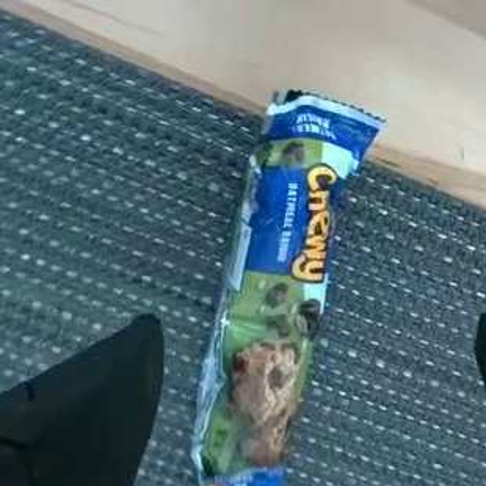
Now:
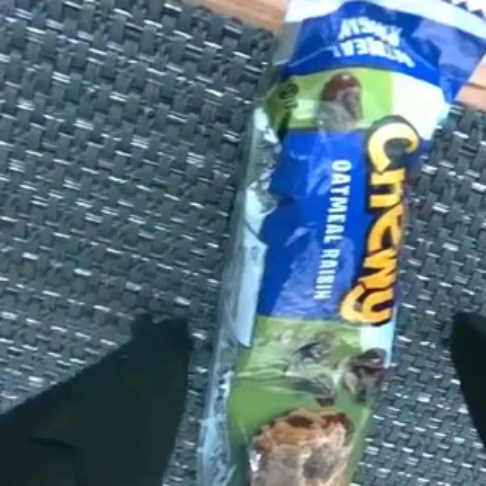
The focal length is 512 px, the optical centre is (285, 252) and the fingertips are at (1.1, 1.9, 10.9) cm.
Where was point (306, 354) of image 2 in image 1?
[272, 299]
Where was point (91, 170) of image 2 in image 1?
[152, 190]
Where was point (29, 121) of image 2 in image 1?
[118, 159]
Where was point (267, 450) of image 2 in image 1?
[245, 363]
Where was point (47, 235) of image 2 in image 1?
[119, 228]
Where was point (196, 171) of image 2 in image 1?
[214, 194]
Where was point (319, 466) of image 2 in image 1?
[277, 377]
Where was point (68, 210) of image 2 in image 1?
[134, 214]
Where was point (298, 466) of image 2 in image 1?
[264, 377]
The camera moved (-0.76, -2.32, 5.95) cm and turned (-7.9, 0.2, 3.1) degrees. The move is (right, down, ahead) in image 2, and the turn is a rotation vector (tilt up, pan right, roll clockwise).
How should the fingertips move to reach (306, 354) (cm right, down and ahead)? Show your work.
In image 1: (272, 299)
Lens distortion: small
With the camera's turn undone = (272, 299) rotated by (7.9, -0.2, -3.1) degrees = (271, 229)
Disparity in y = 229 - 354 = -125 px
Pixels from centre = 229 - 252 = -23 px
Depth = (focal length * move down - pixels from centre * move ahead) / disparity = (512 * (-2.32) - (-23) * 5.95) / (-125) = (-1187.84 - (-136.85)) / (-125) = -1050.99 / (-125) = 8.4 cm
Right of the camera = (x - centre x) * depth / focal length = (306 - 285) * 8.4 / 512 = 0.3 cm
Down from the camera = (y - centre y) * depth / focal length = (354 - 252) * 8.4 / 512 = 1.7 cm
Offset = (right, down, depth) - fingertips = (0.3, 1.7, 8.4) - (1.1, 1.9, 10.9) = (-0.8, -0.2, -2.5) cm
Between the fingers? maybe
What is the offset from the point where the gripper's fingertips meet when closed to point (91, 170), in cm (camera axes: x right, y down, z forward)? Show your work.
In image 1: (152, 190)
Lens distortion: small
With the camera's turn undone = (152, 190) rotated by (7.9, -0.2, -3.1) degrees = (141, 124)
Disparity in x = 141 - 91 = 50 px
Pixels from centre = 141 - 285 = -144 px
Depth = (focal length * move right - pixels from centre * move ahead) / disparity = (512 * (-0.76) - (-144) * 5.95) / 50 = (-389.12 - (-856.8)) / 50 = 467.68 / 50 = 9.4 cm
Right of the camera = (x - centre x) * depth / focal length = (91 - 285) * 9.4 / 512 = -3.6 cm
Down from the camera = (y - centre y) * depth / focal length = (170 - 252) * 9.4 / 512 = -1.5 cm
Offset = (right, down, depth) - fingertips = (-3.6, -1.5, 9.4) - (1.1, 1.9, 10.9) = (-4.7, -3.4, -1.5) cm
Between the fingers? no
